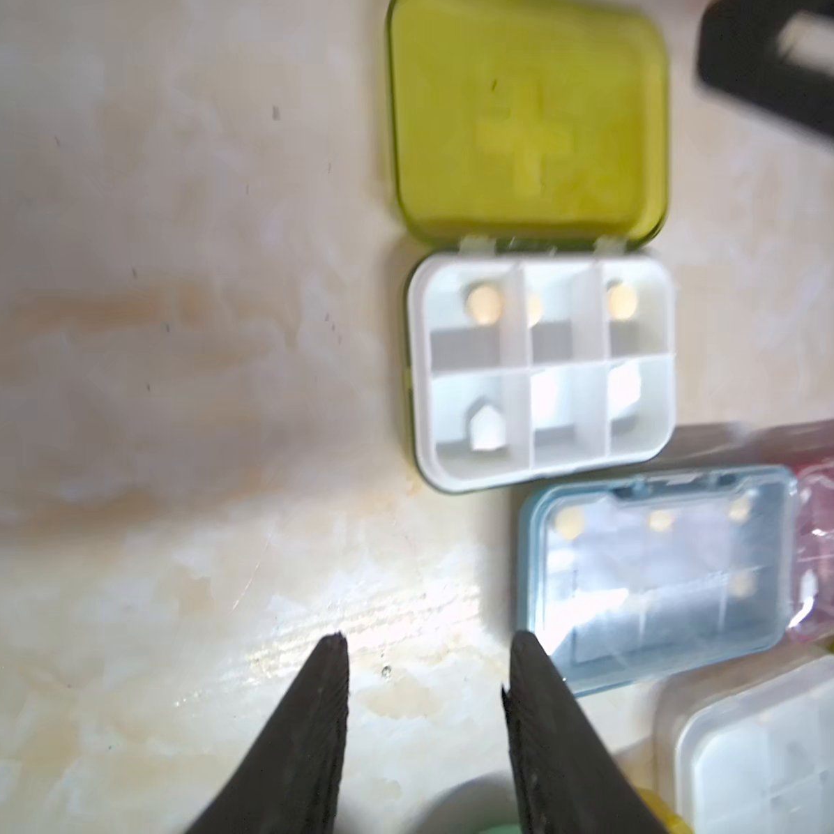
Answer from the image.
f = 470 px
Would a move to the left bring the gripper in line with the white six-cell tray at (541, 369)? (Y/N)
N
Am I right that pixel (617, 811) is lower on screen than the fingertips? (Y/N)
Y
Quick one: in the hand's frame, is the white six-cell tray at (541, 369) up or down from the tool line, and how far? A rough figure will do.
up: 1 in
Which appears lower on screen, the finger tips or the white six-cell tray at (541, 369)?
the finger tips
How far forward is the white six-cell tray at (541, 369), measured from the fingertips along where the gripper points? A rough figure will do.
3 in
